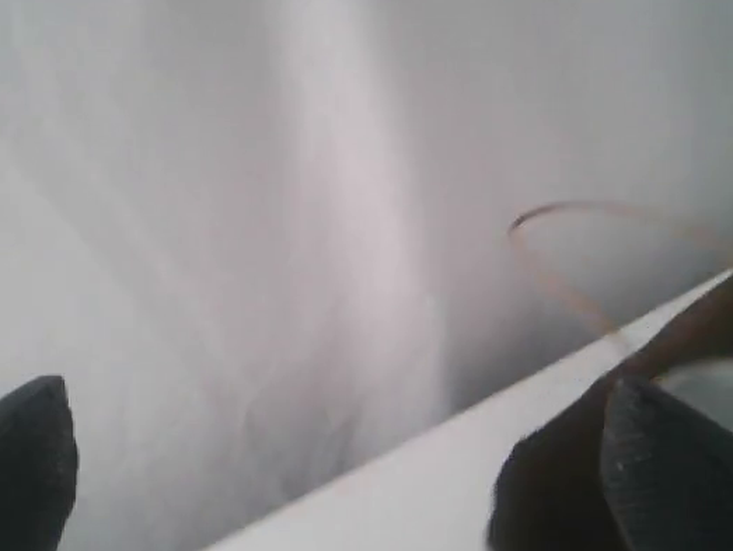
Q1. Is the separation between pixel (107, 31) and the camera under 30 cm?
(a) No
(b) Yes
A1. a

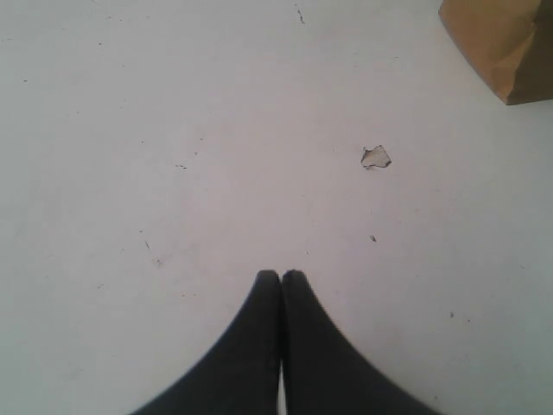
Q2. Is the separation between pixel (389, 373) and the camera under 10 cm?
(a) Yes
(b) No
A2. b

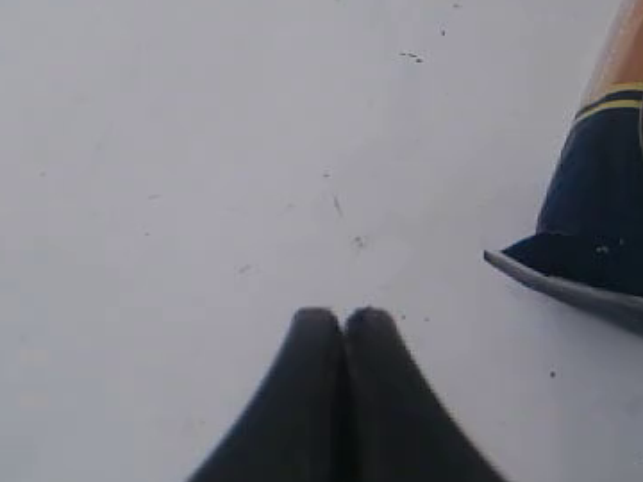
Q3. Is the separation between pixel (179, 38) and the camera under 20 cm?
(a) Yes
(b) No
A3. b

